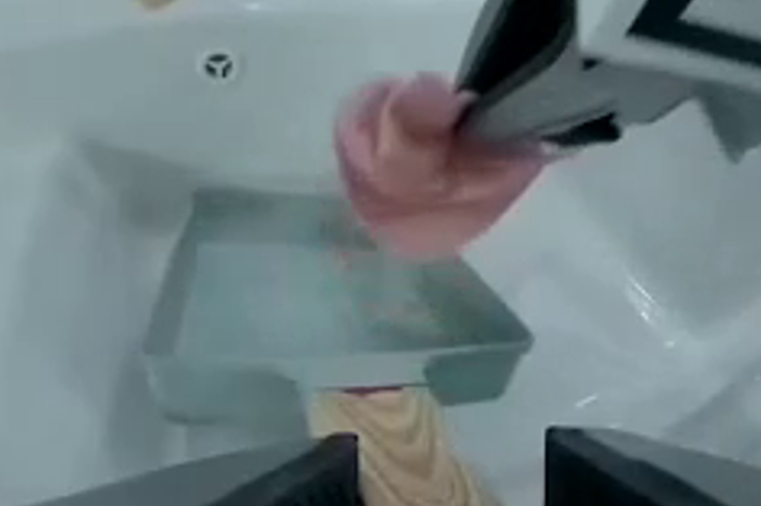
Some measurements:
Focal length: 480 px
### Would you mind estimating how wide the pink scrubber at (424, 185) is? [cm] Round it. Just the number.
8

